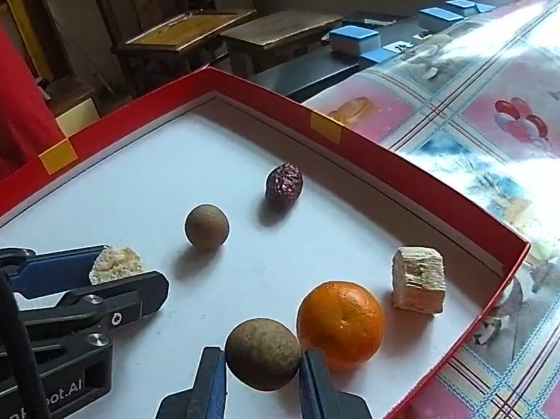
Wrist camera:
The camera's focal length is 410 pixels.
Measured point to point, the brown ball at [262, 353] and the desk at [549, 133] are 275 mm apart.
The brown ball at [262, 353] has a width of 24 mm.
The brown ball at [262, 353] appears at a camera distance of 117 mm.
